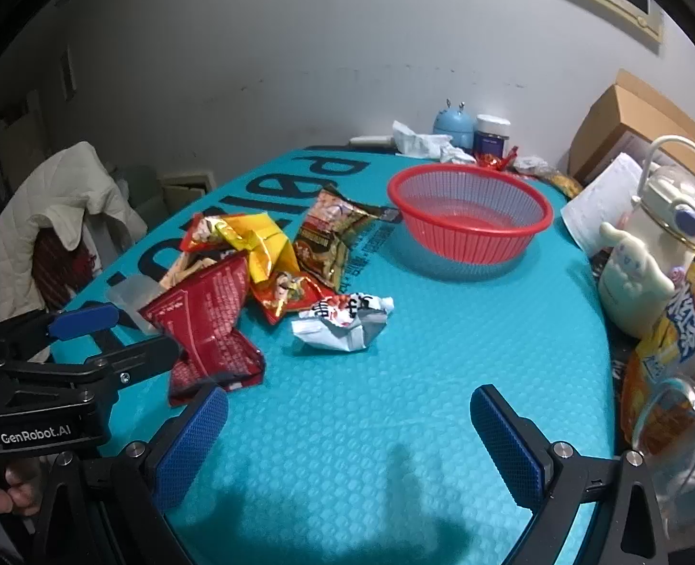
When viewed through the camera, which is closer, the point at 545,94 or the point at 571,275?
the point at 571,275

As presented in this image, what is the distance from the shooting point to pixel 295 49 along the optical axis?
1.801 feet

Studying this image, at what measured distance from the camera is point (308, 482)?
0.141m

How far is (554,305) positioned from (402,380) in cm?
16.1

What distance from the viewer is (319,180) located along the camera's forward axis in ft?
1.546

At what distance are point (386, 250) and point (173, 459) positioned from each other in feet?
0.897

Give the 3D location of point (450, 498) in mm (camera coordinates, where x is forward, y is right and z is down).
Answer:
(124, 57, 119)

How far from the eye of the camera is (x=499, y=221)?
1.086ft

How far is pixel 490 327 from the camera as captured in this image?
0.705 feet

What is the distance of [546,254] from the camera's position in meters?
0.274

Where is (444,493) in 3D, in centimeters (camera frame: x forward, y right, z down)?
(12.7, 5.5, 11.7)

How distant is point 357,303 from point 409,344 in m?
0.049

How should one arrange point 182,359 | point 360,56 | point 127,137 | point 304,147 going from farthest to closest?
1. point 127,137
2. point 304,147
3. point 360,56
4. point 182,359

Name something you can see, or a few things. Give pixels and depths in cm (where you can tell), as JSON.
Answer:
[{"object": "orange snack bag", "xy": [685, 350]}, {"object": "cardboard box", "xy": [633, 121]}, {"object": "white jacket", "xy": [54, 211]}, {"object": "blue toy", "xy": [451, 122], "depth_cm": 48.0}, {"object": "figurine", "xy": [643, 279]}, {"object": "white crumpled packet", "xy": [343, 320], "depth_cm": 20.9}]

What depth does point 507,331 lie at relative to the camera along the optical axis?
0.209m

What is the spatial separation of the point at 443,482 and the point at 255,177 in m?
0.545

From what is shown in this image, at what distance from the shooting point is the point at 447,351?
0.203m

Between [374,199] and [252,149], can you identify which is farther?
[252,149]
